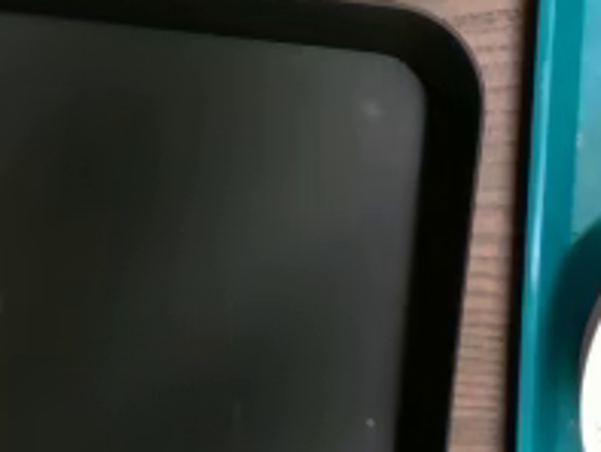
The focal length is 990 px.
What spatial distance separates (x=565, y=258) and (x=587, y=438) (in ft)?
0.198

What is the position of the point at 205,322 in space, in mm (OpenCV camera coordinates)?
(-27, 29, 304)

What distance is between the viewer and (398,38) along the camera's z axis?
0.947 ft

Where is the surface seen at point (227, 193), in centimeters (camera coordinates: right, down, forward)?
(-2.0, -0.9, 30.1)

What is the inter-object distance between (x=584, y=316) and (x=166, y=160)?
0.447 feet

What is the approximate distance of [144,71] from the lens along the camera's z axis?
0.297 meters

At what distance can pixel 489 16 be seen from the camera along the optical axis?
0.298 meters

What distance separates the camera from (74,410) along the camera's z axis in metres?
0.307

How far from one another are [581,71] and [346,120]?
7.3 cm

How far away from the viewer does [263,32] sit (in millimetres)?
294

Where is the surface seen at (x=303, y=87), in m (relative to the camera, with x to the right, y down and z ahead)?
(0.002, -0.041, 0.297)

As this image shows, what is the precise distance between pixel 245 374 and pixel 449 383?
63mm

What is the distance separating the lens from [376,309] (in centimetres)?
30.4

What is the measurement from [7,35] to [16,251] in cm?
6.2

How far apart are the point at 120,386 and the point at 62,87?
0.089 meters

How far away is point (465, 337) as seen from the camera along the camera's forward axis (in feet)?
1.009

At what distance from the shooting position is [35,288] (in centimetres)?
30.4

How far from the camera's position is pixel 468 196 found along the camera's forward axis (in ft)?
0.921
